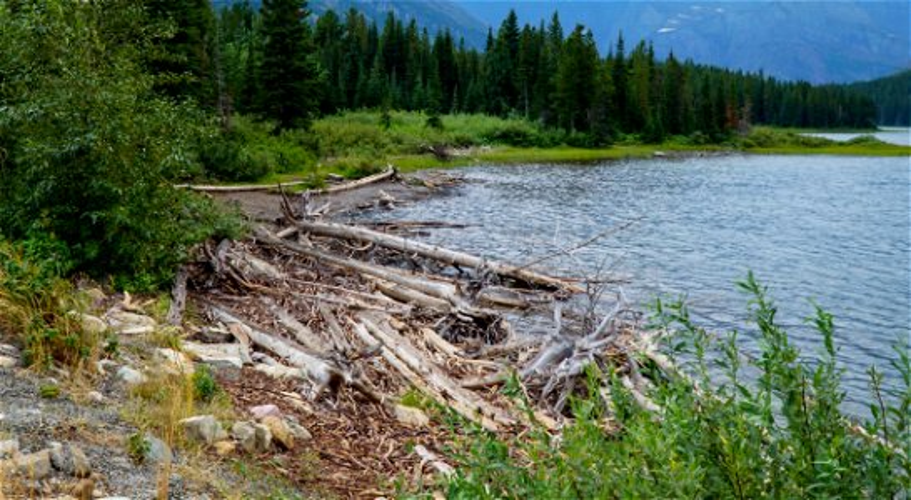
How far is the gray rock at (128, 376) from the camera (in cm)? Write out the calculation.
Opposite edges: (116, 370), (145, 381)
Physical span ≈ 31.4 cm
Apparent span = √((145 - 116)² + (381 - 370)²) = 31 px
Focal length ≈ 770 px
Depth = focal length × physical span / apparent span = 770 × 31.4 / 31 = 779.9 cm
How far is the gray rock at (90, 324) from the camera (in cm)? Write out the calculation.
Opposite edges: (76, 315), (107, 327)
Physical span ≈ 36.0 cm
Apparent span = √((107 - 76)² + (327 - 315)²) = 33 px
Depth = focal length × physical span / apparent span = 770 × 36.0 / 33 = 840.0 cm
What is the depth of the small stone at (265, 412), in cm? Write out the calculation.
Opposite edges: (250, 414), (279, 408)
Physical span ≈ 29.7 cm
Apparent span = √((279 - 250)² + (414 - 408)²) = 30 px
Depth = focal length × physical span / apparent span = 770 × 29.7 / 30 = 762.3 cm
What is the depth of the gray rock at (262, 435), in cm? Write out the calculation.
Opposite edges: (260, 423), (265, 451)
Physical span ≈ 27.1 cm
Apparent span = √((265 - 260)² + (451 - 423)²) = 28 px
Depth = focal length × physical span / apparent span = 770 × 27.1 / 28 = 745.2 cm
